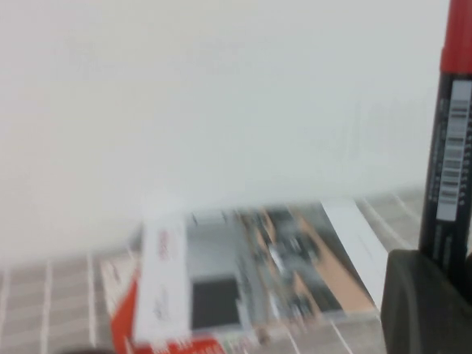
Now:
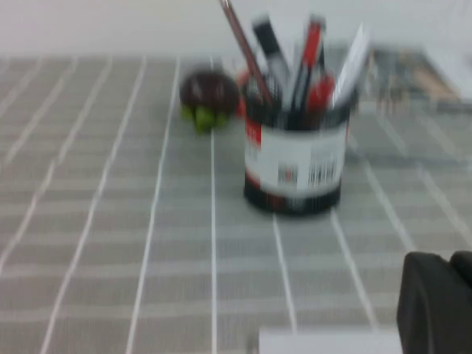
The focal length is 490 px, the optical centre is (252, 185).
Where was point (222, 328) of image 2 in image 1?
out of view
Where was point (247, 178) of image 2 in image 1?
out of view
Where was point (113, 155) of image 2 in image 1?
out of view
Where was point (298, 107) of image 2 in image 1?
out of view
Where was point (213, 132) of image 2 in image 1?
out of view
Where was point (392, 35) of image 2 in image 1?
[287, 196]
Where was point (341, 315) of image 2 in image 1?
out of view
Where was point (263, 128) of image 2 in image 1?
out of view
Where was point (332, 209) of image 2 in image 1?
out of view
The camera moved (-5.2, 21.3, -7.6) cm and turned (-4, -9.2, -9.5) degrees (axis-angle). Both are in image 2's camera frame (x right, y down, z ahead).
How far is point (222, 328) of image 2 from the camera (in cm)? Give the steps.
Match in image 1: out of view, so can't triangulate
Estimated depth ≈ 29.7 cm
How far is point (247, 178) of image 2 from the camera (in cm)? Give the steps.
Match in image 1: out of view, so can't triangulate
Estimated depth ≈ 40.3 cm
